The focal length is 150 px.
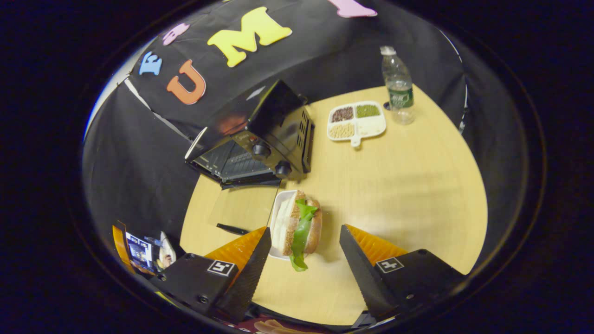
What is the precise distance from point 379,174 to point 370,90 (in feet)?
1.306

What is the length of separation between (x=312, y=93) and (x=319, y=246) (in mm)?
644

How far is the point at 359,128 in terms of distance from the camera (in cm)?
34.1

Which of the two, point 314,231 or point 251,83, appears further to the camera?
point 251,83

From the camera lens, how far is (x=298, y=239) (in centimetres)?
17.1

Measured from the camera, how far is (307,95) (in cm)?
59.5

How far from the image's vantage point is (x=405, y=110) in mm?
256

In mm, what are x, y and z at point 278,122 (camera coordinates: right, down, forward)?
(-40, -108, 284)

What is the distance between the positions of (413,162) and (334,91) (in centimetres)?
49.2

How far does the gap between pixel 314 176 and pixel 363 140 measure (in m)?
0.158

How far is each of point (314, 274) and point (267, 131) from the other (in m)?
0.314

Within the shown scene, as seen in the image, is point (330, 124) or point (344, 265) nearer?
point (344, 265)

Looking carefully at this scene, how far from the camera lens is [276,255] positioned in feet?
0.794

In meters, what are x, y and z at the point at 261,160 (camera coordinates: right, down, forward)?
(-0.069, -0.021, 0.274)

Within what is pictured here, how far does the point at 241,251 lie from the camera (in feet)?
0.300

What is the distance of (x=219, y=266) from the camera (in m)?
0.060

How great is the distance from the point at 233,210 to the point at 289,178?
0.253 metres

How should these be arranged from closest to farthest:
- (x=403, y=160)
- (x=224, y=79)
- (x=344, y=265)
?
(x=344, y=265), (x=403, y=160), (x=224, y=79)

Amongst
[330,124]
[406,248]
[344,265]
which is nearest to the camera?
[406,248]

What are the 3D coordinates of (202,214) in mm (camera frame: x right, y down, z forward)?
(-462, 244, 583)

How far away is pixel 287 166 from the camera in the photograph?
0.308m

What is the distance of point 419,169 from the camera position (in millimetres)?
225

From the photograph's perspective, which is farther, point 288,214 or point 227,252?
point 288,214
